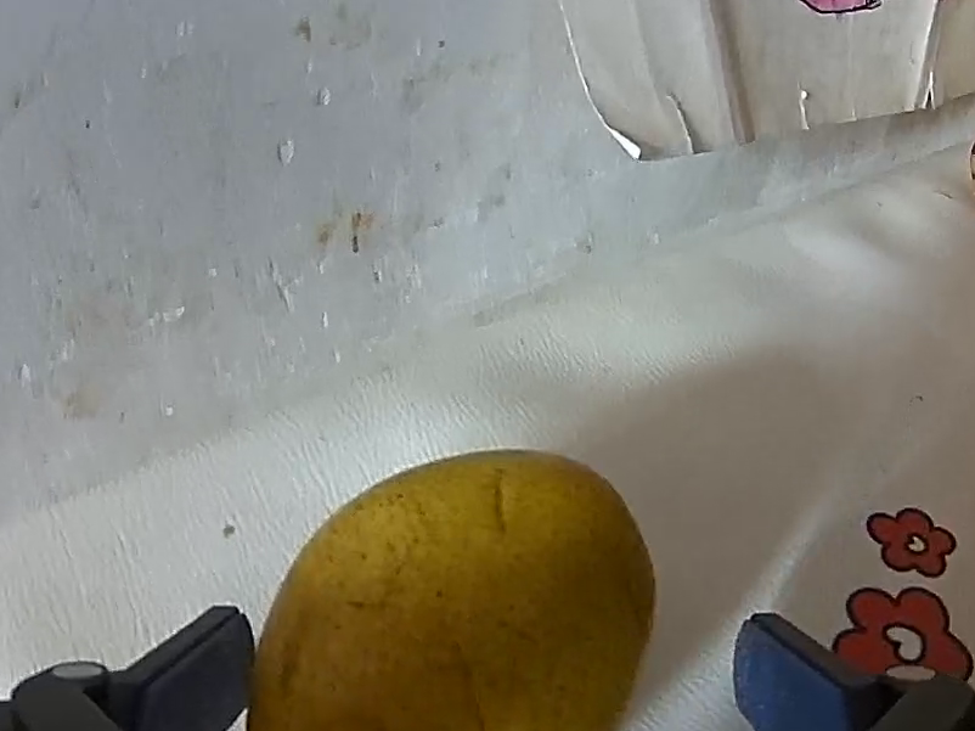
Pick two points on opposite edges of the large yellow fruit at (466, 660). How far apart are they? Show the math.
True span ≈ 5.3 cm
Edge pixels: (256, 670), (642, 653)
Apparent span = √((642 − 256)² + (670 − 653)²) = 386 px
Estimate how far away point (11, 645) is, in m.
0.154
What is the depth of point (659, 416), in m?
0.218
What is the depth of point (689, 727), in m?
0.154
